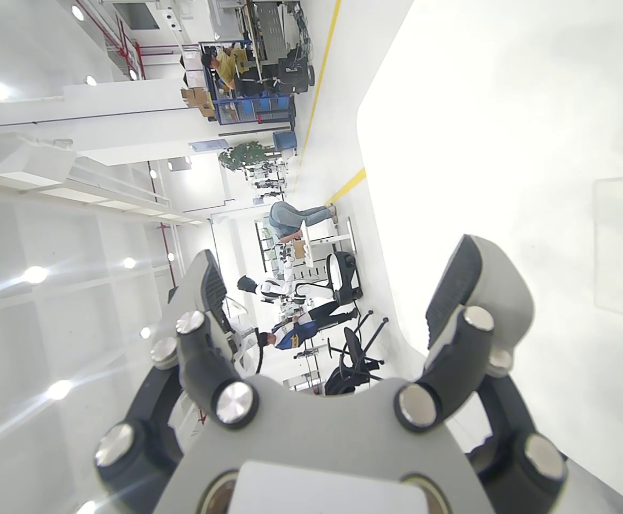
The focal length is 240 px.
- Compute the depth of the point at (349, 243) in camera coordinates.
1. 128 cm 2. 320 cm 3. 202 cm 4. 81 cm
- 2. 320 cm
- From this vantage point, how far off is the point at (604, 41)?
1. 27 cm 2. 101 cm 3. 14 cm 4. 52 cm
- 3. 14 cm
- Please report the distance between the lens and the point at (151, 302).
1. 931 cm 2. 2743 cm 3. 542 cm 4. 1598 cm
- 3. 542 cm
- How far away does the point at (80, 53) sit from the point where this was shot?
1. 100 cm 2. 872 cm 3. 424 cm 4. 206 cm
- 3. 424 cm
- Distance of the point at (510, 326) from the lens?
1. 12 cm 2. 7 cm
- 2. 7 cm
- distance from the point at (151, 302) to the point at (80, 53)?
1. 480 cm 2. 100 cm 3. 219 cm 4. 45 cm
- 1. 480 cm
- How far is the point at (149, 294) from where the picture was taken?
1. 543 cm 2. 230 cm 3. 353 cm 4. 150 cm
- 1. 543 cm
